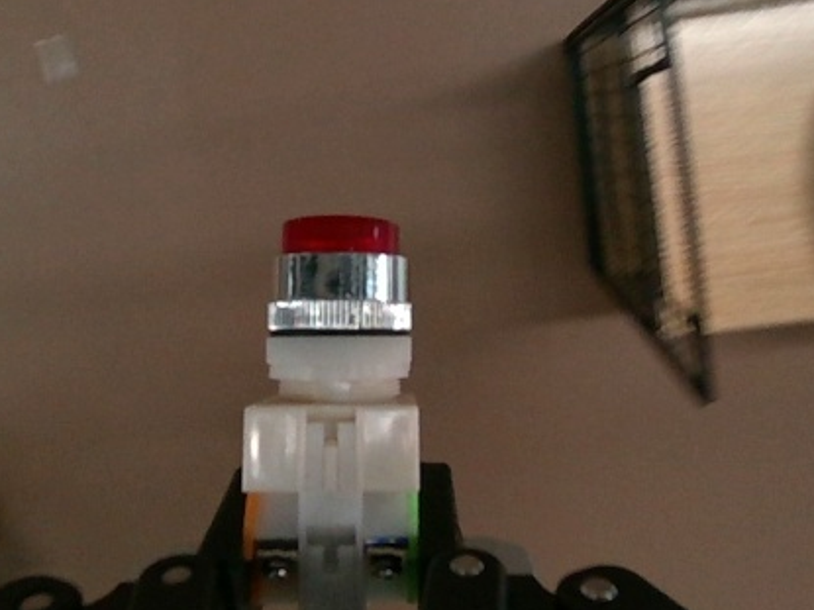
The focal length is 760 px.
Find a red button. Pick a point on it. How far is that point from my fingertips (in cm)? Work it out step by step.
Where the fingertips would meet: at (342, 509), depth ≈ 16.4 cm
Red button: at (330, 232), depth ≈ 14.3 cm
Ahead = object depth - fingertip depth = 14.3 - 16.4 = -2.1 cm
Right of the fingertips ≈ -0.1 cm
Down from the fingertips ≈ -6.0 cm
Straight-line distance = sqrt(ahead^2 + right^2 + down^2) = sqrt((-2.1)^2 + (-0.1)^2 + (-6.0)^2) = 6.4 cm
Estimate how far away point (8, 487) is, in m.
0.583
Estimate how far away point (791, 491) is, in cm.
51.9
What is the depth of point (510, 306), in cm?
52.1
